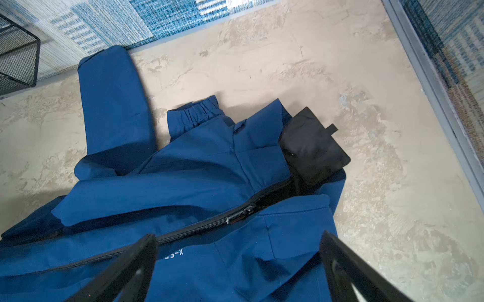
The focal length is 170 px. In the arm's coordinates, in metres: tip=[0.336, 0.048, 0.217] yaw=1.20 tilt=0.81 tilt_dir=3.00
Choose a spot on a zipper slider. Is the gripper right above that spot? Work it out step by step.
Zipper slider: at (239, 217)
Spot straight below the gripper: (259, 226)
Error right in the image ~ -0.026 m
Error up in the image ~ 0.009 m
Image right, in the arm's axes = (cos(yaw), sin(yaw)) = (cos(1.20), sin(1.20)) = (0.362, 0.932)
Image up, in the arm's axes = (-sin(yaw), cos(yaw)) = (-0.932, 0.362)
Move = error right * image right + error up * image up = -0.026 * (0.362, 0.932) + 0.009 * (-0.932, 0.362) = (-0.018, -0.021) m
Target = tip + move = (0.336, 0.048) + (-0.018, -0.021) = (0.318, 0.027) m
Distance to move = sqrt((-0.018)**2 + (-0.021)**2) = 0.028 m
Lined up (within 0.02 m)? 0.028 >= 0.02, so no
